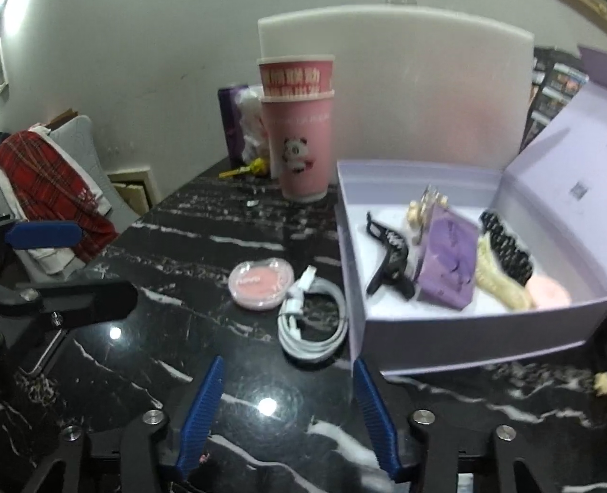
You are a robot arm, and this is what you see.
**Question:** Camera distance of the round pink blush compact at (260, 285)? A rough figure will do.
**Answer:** Around 238 mm.

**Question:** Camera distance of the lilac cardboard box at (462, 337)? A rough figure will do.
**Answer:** Around 150 mm.

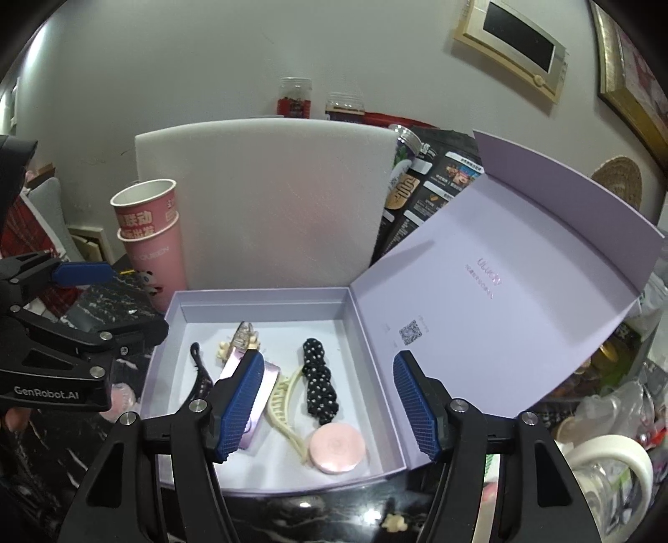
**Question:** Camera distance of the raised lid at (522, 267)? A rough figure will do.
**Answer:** Around 167 mm.

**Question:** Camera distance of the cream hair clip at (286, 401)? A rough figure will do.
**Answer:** Around 232 mm.

